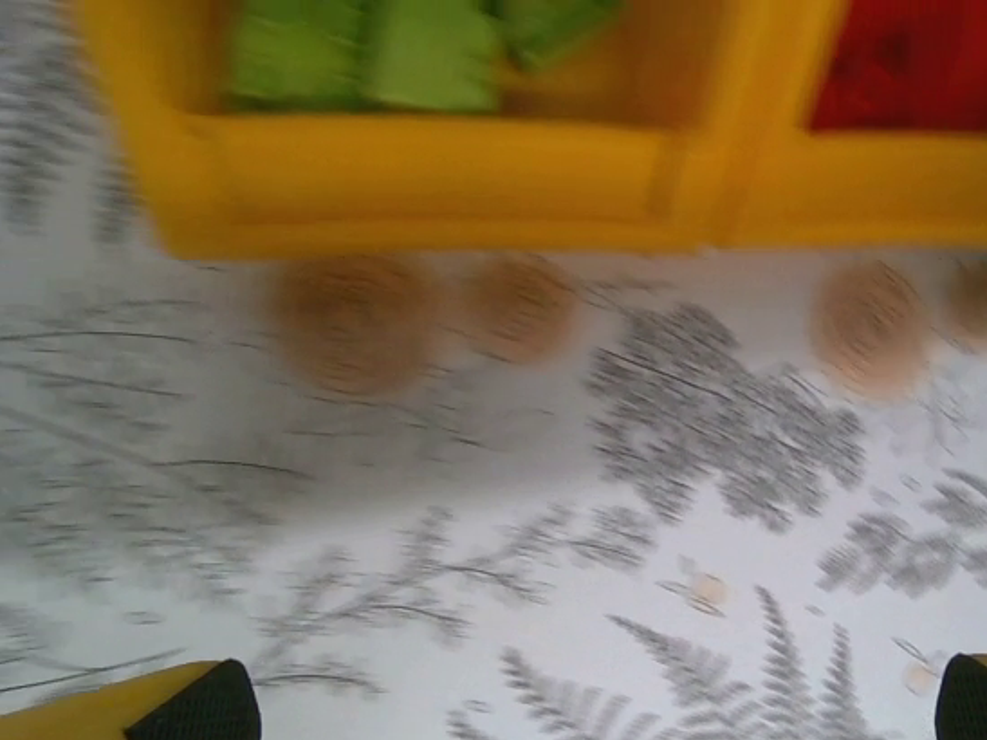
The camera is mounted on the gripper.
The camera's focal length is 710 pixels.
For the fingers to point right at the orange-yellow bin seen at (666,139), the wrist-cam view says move up.
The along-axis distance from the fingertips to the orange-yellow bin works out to 9.0 cm.
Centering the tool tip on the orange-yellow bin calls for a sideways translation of 1.6 cm right.
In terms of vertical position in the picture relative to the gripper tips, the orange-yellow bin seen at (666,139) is further up.
